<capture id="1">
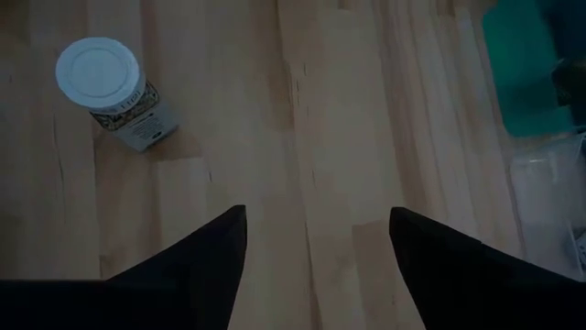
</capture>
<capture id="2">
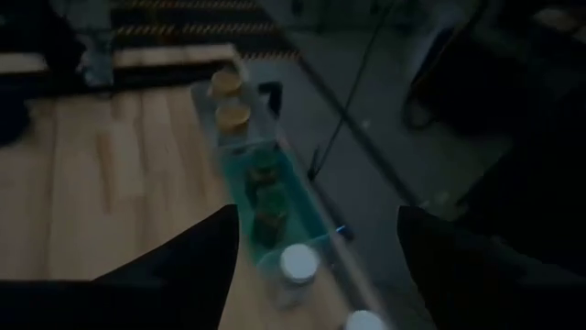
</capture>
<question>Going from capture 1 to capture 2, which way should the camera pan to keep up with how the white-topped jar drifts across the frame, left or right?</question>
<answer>right</answer>
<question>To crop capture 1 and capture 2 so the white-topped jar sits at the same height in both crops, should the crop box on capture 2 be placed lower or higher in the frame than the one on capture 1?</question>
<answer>lower</answer>
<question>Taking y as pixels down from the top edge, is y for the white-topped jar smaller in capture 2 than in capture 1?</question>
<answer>no</answer>
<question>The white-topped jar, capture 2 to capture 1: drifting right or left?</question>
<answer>left</answer>
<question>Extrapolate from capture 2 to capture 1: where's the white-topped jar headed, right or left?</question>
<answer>left</answer>
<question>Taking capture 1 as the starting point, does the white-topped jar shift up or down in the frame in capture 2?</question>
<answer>down</answer>
